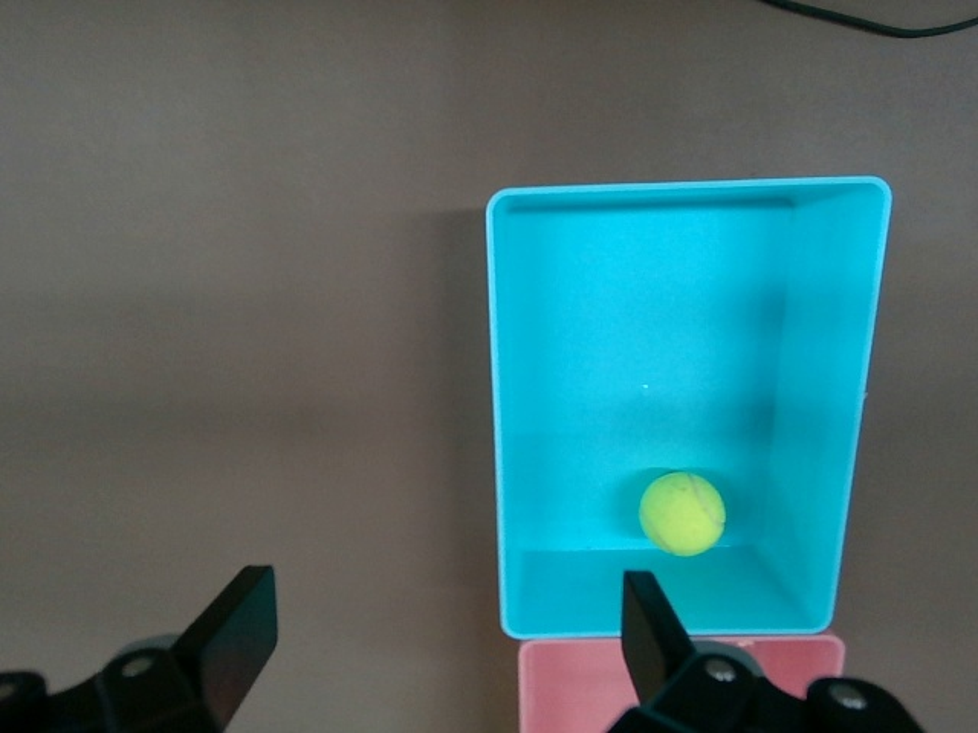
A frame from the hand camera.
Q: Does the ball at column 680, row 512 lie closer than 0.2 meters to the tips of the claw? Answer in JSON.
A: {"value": false}
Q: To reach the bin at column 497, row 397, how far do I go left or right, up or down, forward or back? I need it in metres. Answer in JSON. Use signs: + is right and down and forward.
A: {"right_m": 0.016, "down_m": -0.015, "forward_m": 0.225}
